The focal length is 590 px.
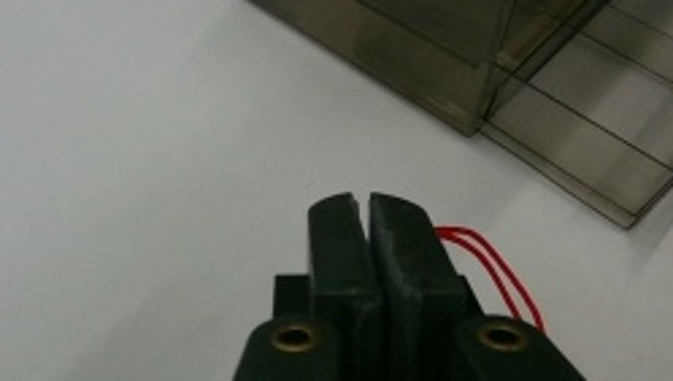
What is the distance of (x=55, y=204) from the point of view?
8.38 inches

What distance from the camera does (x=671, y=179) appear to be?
0.222 meters

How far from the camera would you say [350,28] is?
0.238 meters

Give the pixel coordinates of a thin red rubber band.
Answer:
(501, 268)

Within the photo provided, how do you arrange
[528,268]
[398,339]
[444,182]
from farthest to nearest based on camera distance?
1. [444,182]
2. [528,268]
3. [398,339]

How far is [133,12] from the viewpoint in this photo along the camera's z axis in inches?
10.88

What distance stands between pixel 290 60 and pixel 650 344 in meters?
0.175

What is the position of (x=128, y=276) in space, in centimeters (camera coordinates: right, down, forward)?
(-7.1, 3.0, 19.7)

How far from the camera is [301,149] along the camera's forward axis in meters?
0.230

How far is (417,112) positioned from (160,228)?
11.2 cm

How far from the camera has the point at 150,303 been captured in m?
0.191

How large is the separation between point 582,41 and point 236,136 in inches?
6.31

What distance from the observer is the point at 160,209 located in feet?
0.698

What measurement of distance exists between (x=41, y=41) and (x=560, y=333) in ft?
0.809

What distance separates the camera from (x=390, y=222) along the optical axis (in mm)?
92

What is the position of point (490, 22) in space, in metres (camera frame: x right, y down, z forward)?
(0.049, -0.053, 0.189)

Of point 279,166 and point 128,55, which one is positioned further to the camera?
point 128,55

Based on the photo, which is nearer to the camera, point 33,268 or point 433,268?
point 433,268
